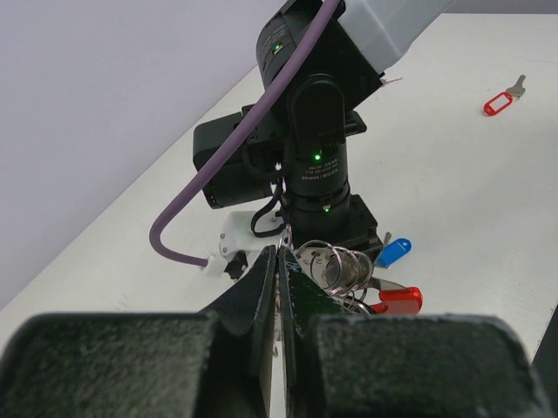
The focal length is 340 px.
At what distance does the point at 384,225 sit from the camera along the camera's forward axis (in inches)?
17.95

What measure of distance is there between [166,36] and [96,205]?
35.9 centimetres

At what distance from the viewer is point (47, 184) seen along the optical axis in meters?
0.59

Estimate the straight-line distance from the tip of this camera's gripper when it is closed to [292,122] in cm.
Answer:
10.0

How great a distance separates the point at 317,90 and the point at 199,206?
1.428 ft

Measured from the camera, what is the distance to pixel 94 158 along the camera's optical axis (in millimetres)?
638

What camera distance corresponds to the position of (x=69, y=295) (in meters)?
0.57

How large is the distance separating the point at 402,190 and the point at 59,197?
1.934ft

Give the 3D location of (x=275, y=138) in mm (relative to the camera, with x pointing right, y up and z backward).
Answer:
(-4, 54, -242)

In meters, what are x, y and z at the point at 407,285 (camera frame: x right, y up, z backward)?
(0.148, -0.083, -0.399)

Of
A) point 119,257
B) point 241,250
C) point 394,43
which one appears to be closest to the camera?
point 394,43

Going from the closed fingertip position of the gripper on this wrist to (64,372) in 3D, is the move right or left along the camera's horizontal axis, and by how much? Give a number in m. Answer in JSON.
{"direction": "left", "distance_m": 0.018}

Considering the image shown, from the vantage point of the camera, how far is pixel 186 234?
56.7 centimetres

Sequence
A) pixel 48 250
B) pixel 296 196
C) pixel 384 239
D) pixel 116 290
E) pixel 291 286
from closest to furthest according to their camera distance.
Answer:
pixel 291 286, pixel 296 196, pixel 384 239, pixel 116 290, pixel 48 250

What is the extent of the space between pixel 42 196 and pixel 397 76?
676 millimetres

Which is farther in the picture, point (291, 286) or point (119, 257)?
point (119, 257)

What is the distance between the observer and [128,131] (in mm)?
667

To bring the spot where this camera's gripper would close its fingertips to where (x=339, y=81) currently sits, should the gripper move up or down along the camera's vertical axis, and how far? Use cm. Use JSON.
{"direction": "up", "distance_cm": 9.8}

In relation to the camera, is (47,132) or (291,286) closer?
(291,286)

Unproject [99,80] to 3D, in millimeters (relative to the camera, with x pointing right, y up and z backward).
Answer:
(-320, 236, -598)

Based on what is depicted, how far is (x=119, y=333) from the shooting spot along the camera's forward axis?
0.03 metres

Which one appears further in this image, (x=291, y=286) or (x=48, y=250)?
(x=48, y=250)

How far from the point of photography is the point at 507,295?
1.173 ft

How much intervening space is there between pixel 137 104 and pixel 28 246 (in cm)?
32.9

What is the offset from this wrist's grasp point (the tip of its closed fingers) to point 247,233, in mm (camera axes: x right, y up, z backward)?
(-31, -2, -181)

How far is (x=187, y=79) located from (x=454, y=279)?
0.63 metres

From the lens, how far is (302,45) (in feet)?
0.61
